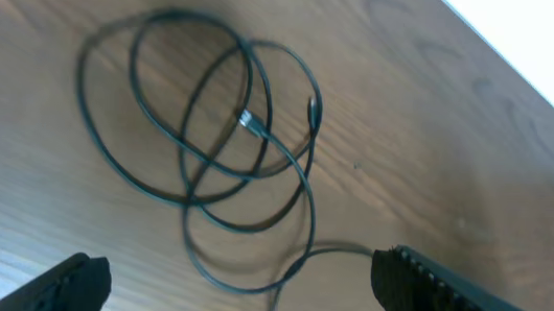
In 3D, how far are the fingertips from the coil at (185,120), in meters? Tell me briefly.
0.223 m in a straight line.
